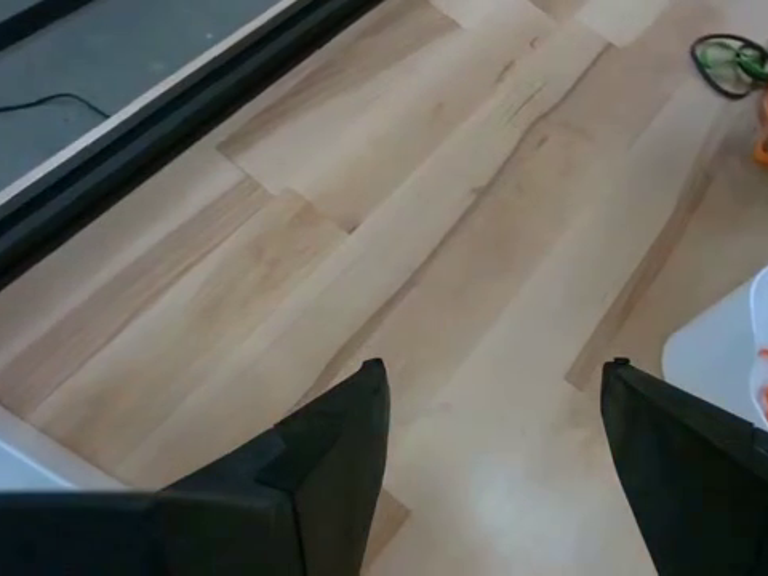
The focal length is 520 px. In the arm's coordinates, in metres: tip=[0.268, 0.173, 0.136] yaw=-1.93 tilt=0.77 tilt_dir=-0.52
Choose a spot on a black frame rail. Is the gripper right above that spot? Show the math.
Black frame rail: pixel (24, 229)
Where the gripper would land: (424, 456)
Offset right in the picture ≈ -0.186 m
Offset up in the picture ≈ 0.092 m
Picture right, in the arm's axes = (cos(yaw), sin(yaw)) = (cos(-1.93), sin(-1.93)) = (-0.352, -0.936)
Picture up, in the arm's axes = (-sin(yaw), cos(yaw)) = (0.936, -0.352)
Move = offset right · picture right + offset up · picture up = -0.186 · (-0.352, -0.936) + 0.092 · (0.936, -0.352) = (0.152, 0.142) m
New position = tip + move = (0.268, 0.173) + (0.152, 0.142) = (0.420, 0.315) m
Length of the move = √(0.152² + 0.142²) = 0.208 m
Lined up (within 0.02 m)? 0.208 ≥ 0.02, so no
